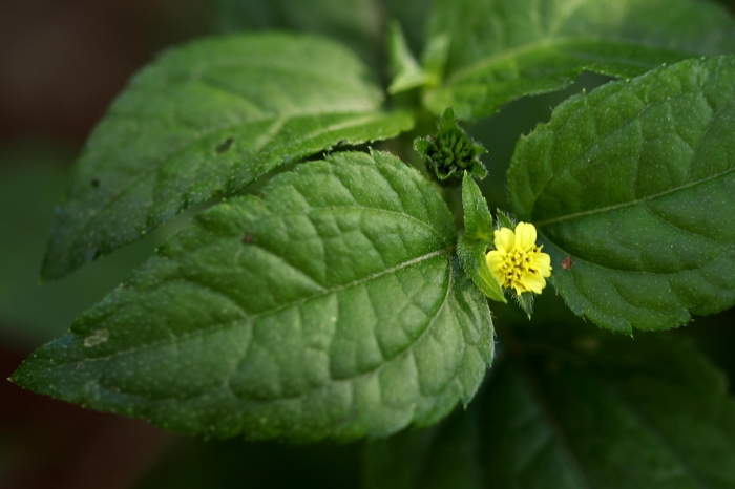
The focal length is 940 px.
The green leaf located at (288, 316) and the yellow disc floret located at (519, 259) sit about three centimetres from each other.
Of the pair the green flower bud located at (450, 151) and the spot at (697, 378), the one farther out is the spot at (697, 378).
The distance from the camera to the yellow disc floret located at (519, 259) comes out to thirteen centimetres.
